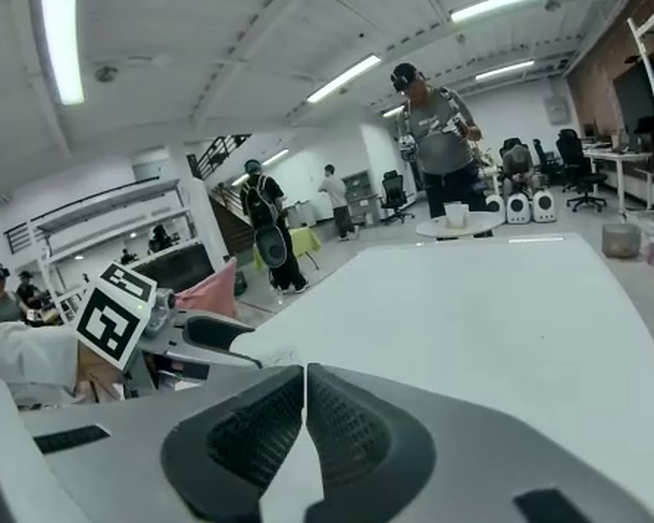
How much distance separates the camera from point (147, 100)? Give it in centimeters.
~201.2 cm

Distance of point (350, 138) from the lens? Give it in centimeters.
~483.2 cm

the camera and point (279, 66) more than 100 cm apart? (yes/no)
yes

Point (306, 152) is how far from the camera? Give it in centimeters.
~534.4 cm

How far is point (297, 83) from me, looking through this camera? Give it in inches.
~123.6 in

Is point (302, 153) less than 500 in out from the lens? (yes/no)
yes

